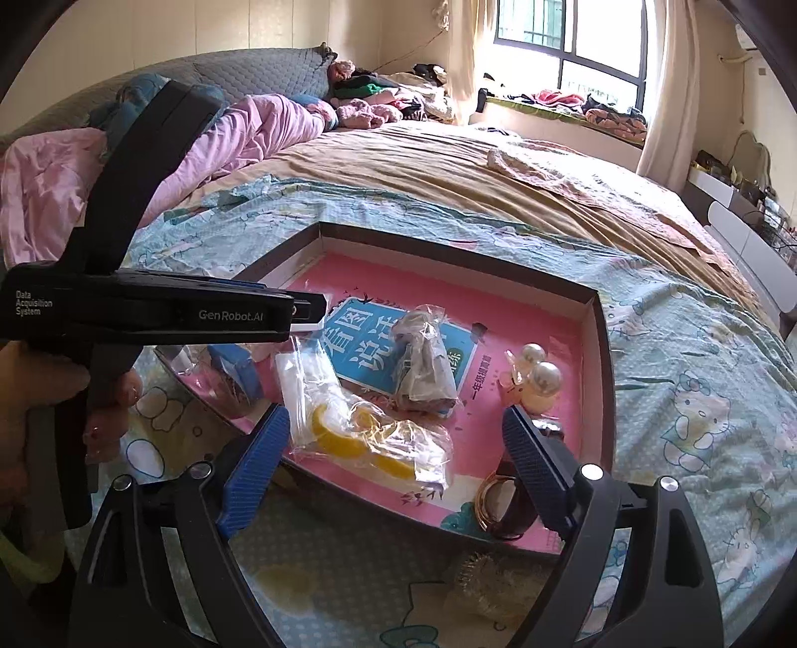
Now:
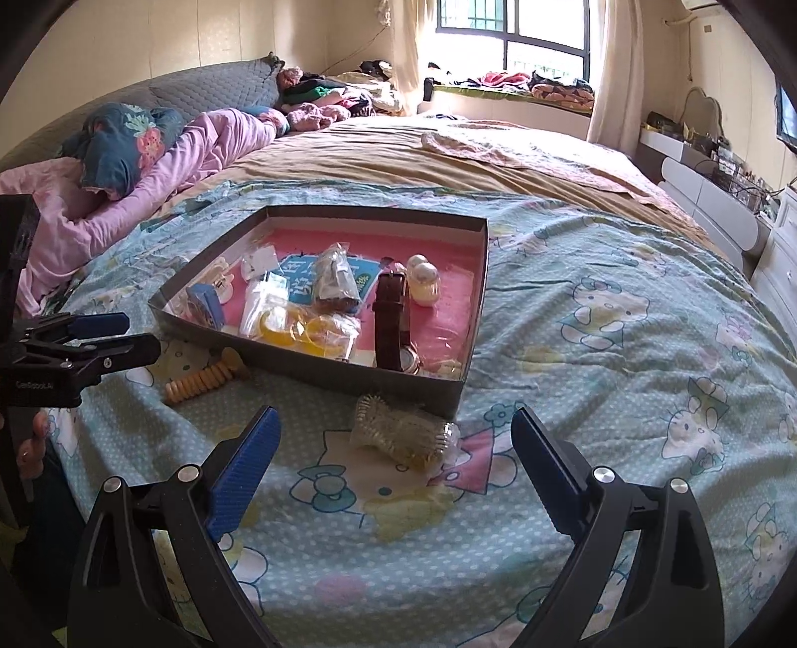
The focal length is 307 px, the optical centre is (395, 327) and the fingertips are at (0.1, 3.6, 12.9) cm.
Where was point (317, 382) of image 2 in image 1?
[398, 518]
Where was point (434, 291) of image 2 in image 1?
[553, 401]
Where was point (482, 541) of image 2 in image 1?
out of view
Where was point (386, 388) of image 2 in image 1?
[502, 550]
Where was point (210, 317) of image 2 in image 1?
[242, 391]
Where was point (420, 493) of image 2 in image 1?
out of view
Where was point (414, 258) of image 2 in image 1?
[529, 349]
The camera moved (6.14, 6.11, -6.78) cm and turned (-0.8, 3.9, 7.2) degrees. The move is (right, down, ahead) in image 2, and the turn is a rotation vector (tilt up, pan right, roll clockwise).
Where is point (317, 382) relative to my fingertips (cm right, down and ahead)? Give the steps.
In image 1: (398, 518)
Lens distortion: too large to triangulate
Depth: about 20.3 cm
Right of the camera: about -5.4 cm
Down from the camera: about 3.8 cm
Offset = (right, down, depth) - fingertips = (-5.4, 3.8, 20.3) - (0.1, 3.6, 12.9) = (-5.5, 0.2, 7.4) cm
Would the fingertips close on that exact spot? no
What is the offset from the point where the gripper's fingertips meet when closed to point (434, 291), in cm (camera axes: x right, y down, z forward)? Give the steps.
In image 1: (553, 401)
Lens distortion: too large to triangulate
Depth: about 24.9 cm
Right of the camera = (x - centre x) * depth / focal length = (434 - 395) * 24.9 / 307 = 3.2 cm
Down from the camera = (y - centre y) * depth / focal length = (291 - 327) * 24.9 / 307 = -2.9 cm
Offset = (right, down, depth) - fingertips = (3.2, -2.9, 24.9) - (0.1, 3.6, 12.9) = (3.1, -6.5, 12.0) cm
Would the fingertips close on that exact spot? no
